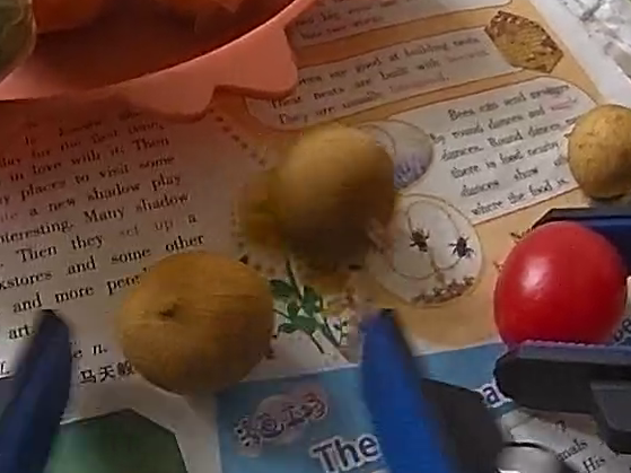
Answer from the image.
Within the frame, could more equal-width items be lined up side by side to the left of the small yellow-brown round fruit at (611,151) than to its right? yes
Coming at the small brown-yellow round fruit at (198,320) from the side opposite the small yellow-brown round fruit at (611,151): is that the left or right in the camera image? left
